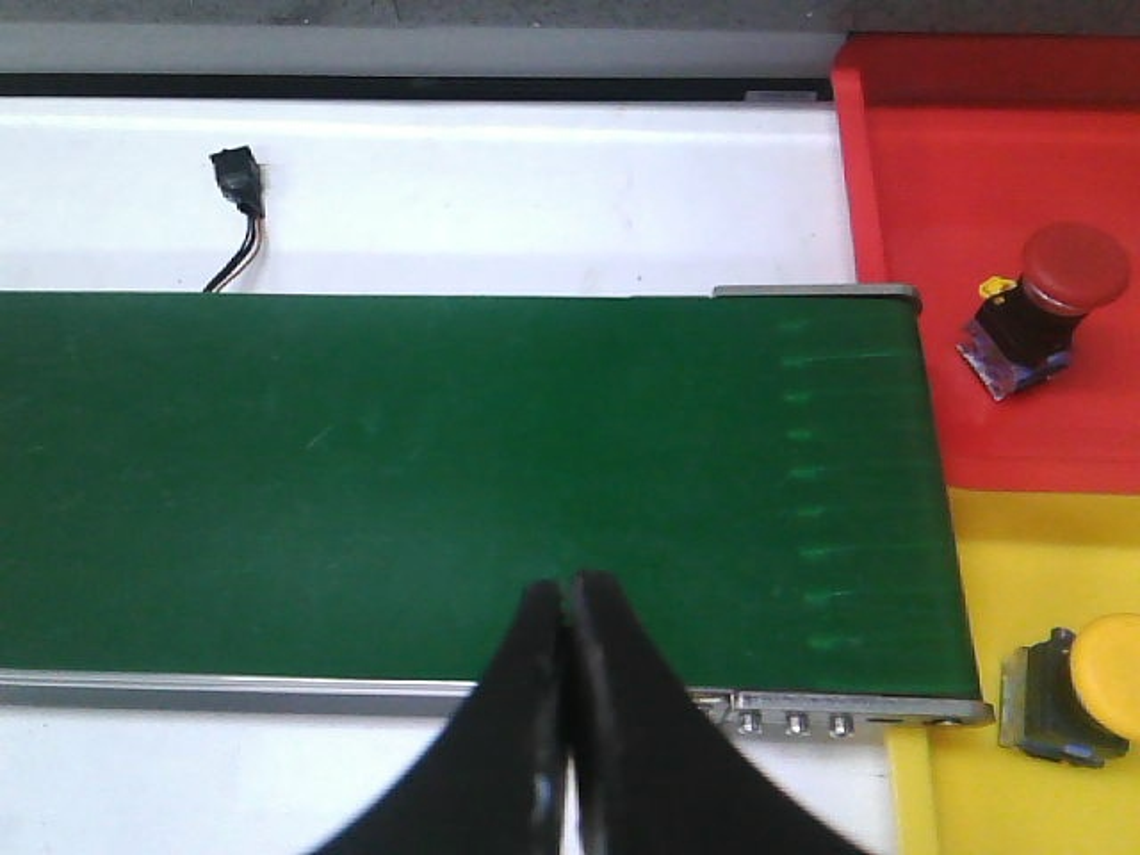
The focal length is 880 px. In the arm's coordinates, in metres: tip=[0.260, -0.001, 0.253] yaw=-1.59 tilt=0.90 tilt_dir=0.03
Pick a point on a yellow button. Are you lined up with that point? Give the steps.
Yellow button: pixel (1107, 649)
Where the gripper would land if lowered straight down: (621, 805)
Offset right in the image ≈ 0.148 m
Offset up in the image ≈ 0.040 m
Image right, in the arm's axes = (cos(yaw), sin(yaw)) = (cos(-1.59), sin(-1.59)) = (-0.019, -1.000)
Image up, in the arm's axes = (-sin(yaw), cos(yaw)) = (1.000, -0.019)
Move = offset right × image right + offset up × image up = 0.148 × (-0.019, -1.000) + 0.040 × (1.000, -0.019) = (0.037, -0.149) m
Goal = tip + move = (0.260, -0.001) + (0.037, -0.149) = (0.297, -0.150) m
Distance to move = √(0.037² + (-0.149)²) = 0.154 m
Lined up (within 0.02 m)? 0.154 ≥ 0.02, so no
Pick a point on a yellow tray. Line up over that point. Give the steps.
Yellow tray: pixel (1051, 560)
Where the gripper would land if lowered straight down: (621, 805)
Offset right in the image ≈ 0.174 m
Offset up in the image ≈ 0.094 m
Image right, in the arm's axes = (cos(yaw), sin(yaw)) = (cos(-1.59), sin(-1.59)) = (-0.019, -1.000)
Image up, in the arm's axes = (-sin(yaw), cos(yaw)) = (1.000, -0.019)
Move = offset right × image right + offset up × image up = 0.174 × (-0.019, -1.000) + 0.094 × (1.000, -0.019) = (0.091, -0.176) m
Goal = tip + move = (0.260, -0.001) + (0.091, -0.176) = (0.351, -0.177) m
Distance to move = √(0.091² + (-0.176)²) = 0.198 m
Already lined up (within 0.02 m)? 0.198 ≥ 0.02, so no
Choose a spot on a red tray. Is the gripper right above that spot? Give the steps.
Red tray: pixel (984, 141)
Where the gripper would land if lowered straight down: (621, 805)
Offset right in the image ≈ 0.199 m
Offset up in the image ≈ 0.317 m
Image right, in the arm's axes = (cos(yaw), sin(yaw)) = (cos(-1.59), sin(-1.59)) = (-0.019, -1.000)
Image up, in the arm's axes = (-sin(yaw), cos(yaw)) = (1.000, -0.019)
Move = offset right × image right + offset up × image up = 0.199 × (-0.019, -1.000) + 0.317 × (1.000, -0.019) = (0.313, -0.205) m
Goal = tip + move = (0.260, -0.001) + (0.313, -0.205) = (0.573, -0.206) m
Distance to move = √(0.313² + (-0.205)²) = 0.374 m
Lined up (within 0.02 m)? 0.374 ≥ 0.02, so no
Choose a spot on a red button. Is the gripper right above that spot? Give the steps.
Red button: pixel (1074, 262)
Where the gripper would land if lowered straight down: (621, 805)
Offset right in the image ≈ 0.178 m
Offset up in the image ≈ 0.181 m
Image right, in the arm's axes = (cos(yaw), sin(yaw)) = (cos(-1.59), sin(-1.59)) = (-0.019, -1.000)
Image up, in the arm's axes = (-sin(yaw), cos(yaw)) = (1.000, -0.019)
Move = offset right × image right + offset up × image up = 0.178 × (-0.019, -1.000) + 0.181 × (1.000, -0.019) = (0.178, -0.181) m
Goal = tip + move = (0.260, -0.001) + (0.178, -0.181) = (0.438, -0.182) m
Distance to move = √(0.178² + (-0.181)²) = 0.254 m
Lined up (within 0.02 m)? 0.254 ≥ 0.02, so no
